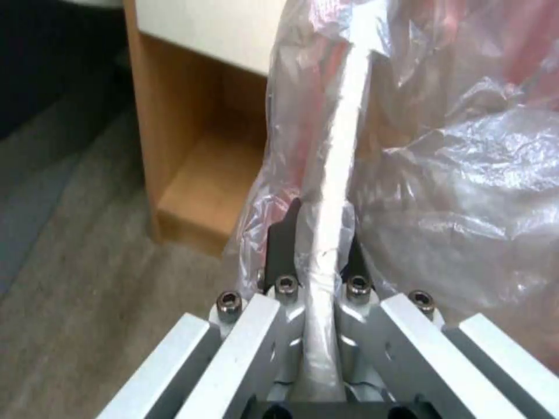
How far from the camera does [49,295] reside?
0.418 meters

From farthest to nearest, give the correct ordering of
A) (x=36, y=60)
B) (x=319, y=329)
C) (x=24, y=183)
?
(x=24, y=183) → (x=36, y=60) → (x=319, y=329)

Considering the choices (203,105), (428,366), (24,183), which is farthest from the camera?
(203,105)

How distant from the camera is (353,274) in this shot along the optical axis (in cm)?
10.5

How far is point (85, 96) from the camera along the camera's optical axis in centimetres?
54.6

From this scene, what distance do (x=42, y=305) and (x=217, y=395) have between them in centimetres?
48.2

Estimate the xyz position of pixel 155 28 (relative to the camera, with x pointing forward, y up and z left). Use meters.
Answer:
(0.314, 0.150, 0.138)

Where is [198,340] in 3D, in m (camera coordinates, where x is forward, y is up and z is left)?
(0.082, -0.028, 0.024)

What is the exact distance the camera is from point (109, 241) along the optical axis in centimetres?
48.6

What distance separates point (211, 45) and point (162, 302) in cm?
30.7

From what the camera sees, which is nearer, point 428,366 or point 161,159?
point 428,366

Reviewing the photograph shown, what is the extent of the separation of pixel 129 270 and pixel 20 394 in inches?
6.61

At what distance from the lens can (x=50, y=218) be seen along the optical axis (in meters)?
0.485

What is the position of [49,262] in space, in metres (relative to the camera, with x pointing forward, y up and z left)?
(0.443, -0.063, 0.362)

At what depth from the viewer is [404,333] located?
0.077m

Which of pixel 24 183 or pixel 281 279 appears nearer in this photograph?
pixel 281 279

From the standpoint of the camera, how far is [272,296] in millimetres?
100

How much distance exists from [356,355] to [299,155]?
7.8 cm

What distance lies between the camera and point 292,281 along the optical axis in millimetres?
102

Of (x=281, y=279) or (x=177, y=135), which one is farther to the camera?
(x=177, y=135)

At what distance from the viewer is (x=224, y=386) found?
6.6 cm

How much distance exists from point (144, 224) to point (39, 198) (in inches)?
6.19

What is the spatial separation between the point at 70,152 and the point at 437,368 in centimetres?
64.2
